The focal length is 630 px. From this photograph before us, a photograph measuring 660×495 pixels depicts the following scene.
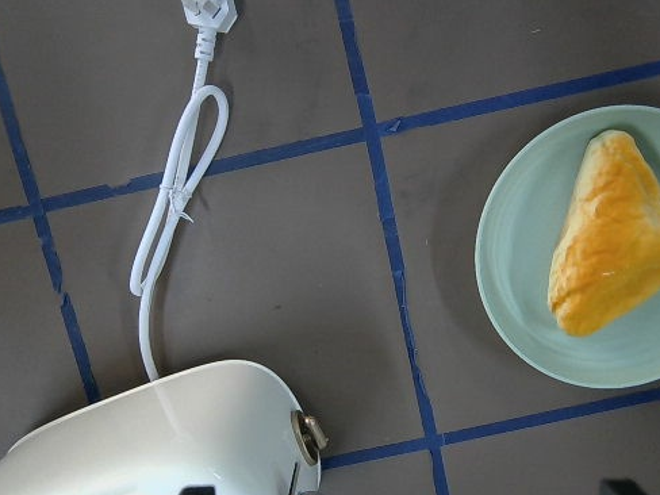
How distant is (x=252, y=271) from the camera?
46.5 cm

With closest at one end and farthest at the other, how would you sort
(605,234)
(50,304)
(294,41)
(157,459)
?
(157,459) → (605,234) → (294,41) → (50,304)

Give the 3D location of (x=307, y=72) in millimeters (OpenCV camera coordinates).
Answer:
(-15, -122, 444)

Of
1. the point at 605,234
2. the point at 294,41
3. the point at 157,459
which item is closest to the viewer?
the point at 157,459

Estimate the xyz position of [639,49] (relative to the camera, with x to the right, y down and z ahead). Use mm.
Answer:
(216, -139, 435)

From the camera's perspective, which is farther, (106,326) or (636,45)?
(106,326)

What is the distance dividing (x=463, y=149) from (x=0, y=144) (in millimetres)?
327

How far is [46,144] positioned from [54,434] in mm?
203

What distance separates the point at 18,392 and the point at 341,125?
0.316 meters

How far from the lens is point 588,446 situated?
478mm

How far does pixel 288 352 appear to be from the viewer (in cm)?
47.3

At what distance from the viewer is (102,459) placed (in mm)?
352

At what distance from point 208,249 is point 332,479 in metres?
0.202

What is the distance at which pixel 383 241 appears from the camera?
1.508 ft

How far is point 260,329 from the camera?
0.471 metres

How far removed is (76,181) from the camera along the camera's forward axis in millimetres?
459

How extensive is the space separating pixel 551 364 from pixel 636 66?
0.220 m

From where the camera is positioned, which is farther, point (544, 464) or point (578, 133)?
point (544, 464)

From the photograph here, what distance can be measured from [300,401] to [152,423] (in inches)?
5.17

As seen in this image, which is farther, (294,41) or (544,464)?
(544,464)

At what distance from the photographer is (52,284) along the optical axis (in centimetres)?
47.0

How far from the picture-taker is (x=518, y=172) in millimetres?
437

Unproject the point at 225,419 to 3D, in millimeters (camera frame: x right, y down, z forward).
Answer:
(-61, 100, 364)
